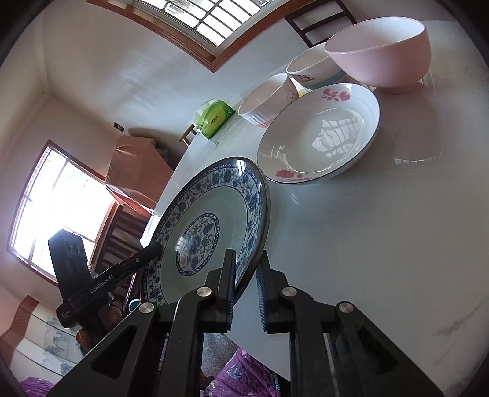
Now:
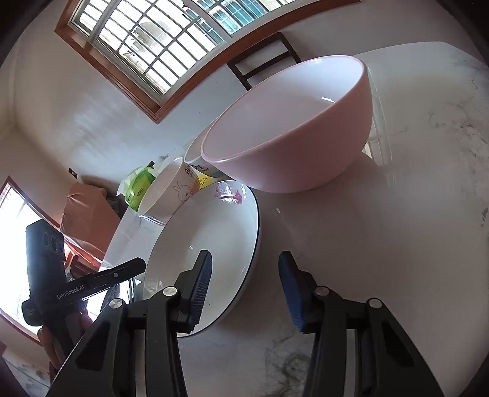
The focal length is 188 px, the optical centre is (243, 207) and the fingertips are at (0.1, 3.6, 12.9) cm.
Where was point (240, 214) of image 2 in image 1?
[349, 107]
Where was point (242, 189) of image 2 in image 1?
[348, 90]
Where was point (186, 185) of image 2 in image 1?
[292, 90]
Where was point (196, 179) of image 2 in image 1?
[298, 90]
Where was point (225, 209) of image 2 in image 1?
[333, 105]
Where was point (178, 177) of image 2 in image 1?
[287, 82]
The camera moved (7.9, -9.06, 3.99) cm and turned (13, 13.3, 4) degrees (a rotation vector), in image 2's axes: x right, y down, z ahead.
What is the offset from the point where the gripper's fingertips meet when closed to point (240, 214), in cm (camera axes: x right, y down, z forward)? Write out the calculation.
Match in image 1: (349, 107)
Lens distortion: too large to triangulate
Depth ≈ 18.9 cm
Right of the camera = (x − centre x) × depth / focal length = (240 − 243) × 18.9 / 188 = -0.3 cm
Down from the camera = (y − centre y) × depth / focal length = (214 − 207) × 18.9 / 188 = 0.7 cm
From the fingertips = (right, down, depth) − fingertips = (-0.3, 0.7, 18.9) − (0.1, 3.6, 12.9) = (-0.4, -2.9, 6.0) cm
Between the fingers? no
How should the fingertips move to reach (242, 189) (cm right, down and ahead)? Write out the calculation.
Match in image 1: (348, 90)
Lens distortion: too large to triangulate
Depth ≈ 18.2 cm
Right of the camera = (x − centre x) × depth / focal length = (242 − 243) × 18.2 / 188 = -0.1 cm
Down from the camera = (y − centre y) × depth / focal length = (189 − 207) × 18.2 / 188 = -1.7 cm
From the fingertips = (right, down, depth) − fingertips = (-0.1, -1.7, 18.2) − (0.1, 3.6, 12.9) = (-0.2, -5.3, 5.3) cm
Between the fingers? no
